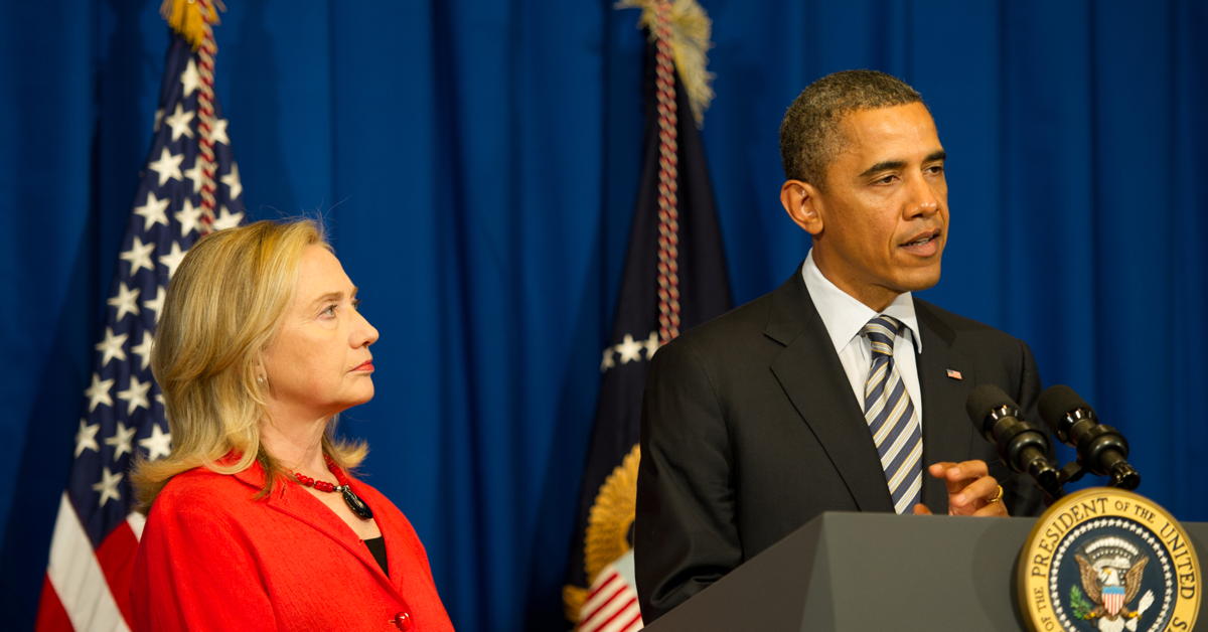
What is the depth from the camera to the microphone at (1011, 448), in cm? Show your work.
Opposite edges: (969, 394), (1063, 493)
Real size parallel to the image plane ~ 13.1 cm
Apparent size = sqrt((1063 - 969)**2 + (493 - 394)**2) = 137 px
Focal length ~ 5690 px
Distance = focal length * real size / apparent size = 5690 * 13.1 / 137 = 544.1 cm
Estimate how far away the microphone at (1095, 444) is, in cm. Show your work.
Opposite edges: (1044, 391), (1135, 489)
Real size parallel to the image plane ~ 12.9 cm
Apparent size = sqrt((1135 - 1044)**2 + (489 - 391)**2) = 134 px
Distance = focal length * real size / apparent size = 5690 * 12.9 / 134 = 547.8 cm
